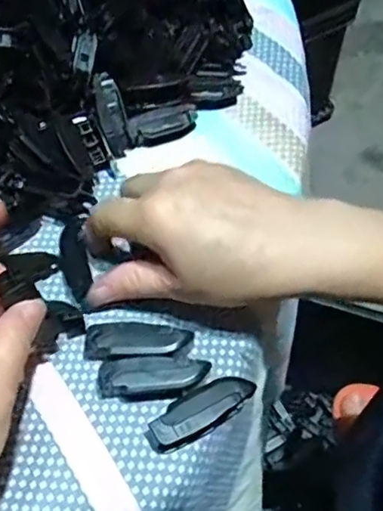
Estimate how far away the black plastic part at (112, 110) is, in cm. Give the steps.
Opposite edges: (101, 72), (122, 156)
Physical span ≈ 5.5 cm
Span in pixels = √((122 − 101)² + (156 − 72)²) = 87 px
Focal length ≈ 590 px
Distance = focal length × physical span / span in pixels = 590 × 5.5 / 87 = 37.3 cm
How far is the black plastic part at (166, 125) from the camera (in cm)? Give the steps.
Opposite edges: (129, 133), (196, 116)
Physical span ≈ 4.6 cm
Span in pixels = √((196 − 129)² + (133 − 116)²) = 69 px
Distance = focal length × physical span / span in pixels = 590 × 4.6 / 69 = 39.3 cm
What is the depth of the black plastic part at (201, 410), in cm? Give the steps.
Opposite edges: (151, 446), (253, 383)
Physical span ≈ 5.8 cm
Span in pixels = √((253 − 151)² + (446 − 383)²) = 120 px
Distance = focal length × physical span / span in pixels = 590 × 5.8 / 120 = 28.5 cm
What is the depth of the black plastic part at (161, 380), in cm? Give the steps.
Opposite edges: (97, 378), (207, 374)
Physical span ≈ 5.5 cm
Span in pixels = √((207 − 97)² + (378 − 374)²) = 110 px
Distance = focal length × physical span / span in pixels = 590 × 5.5 / 110 = 29.5 cm
